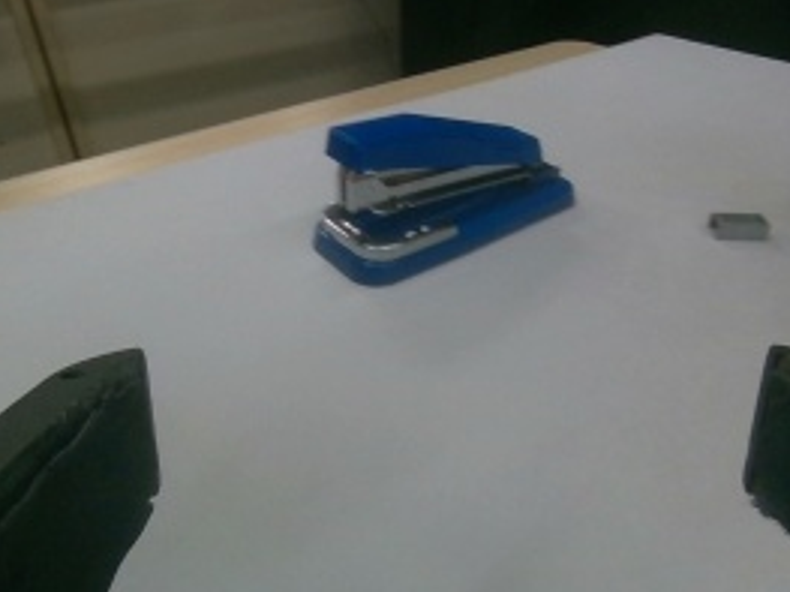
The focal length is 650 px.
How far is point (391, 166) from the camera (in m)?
0.274
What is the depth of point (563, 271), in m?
0.290
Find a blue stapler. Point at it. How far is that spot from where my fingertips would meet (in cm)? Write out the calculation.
Where the fingertips would meet: pixel (437, 377), depth ≈ 11.4 cm
Blue stapler: pixel (449, 181), depth ≈ 30.4 cm
Forward = object depth - fingertip depth = 30.4 - 11.4 = 19.0 cm
Right of the fingertips ≈ 2.1 cm
Down from the fingertips ≈ -7.8 cm
Straight-line distance = √(forward² + right² + down²) = √(19.0² + 2.1² + (-7.8)²) = 20.6 cm
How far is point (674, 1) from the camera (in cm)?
97.5
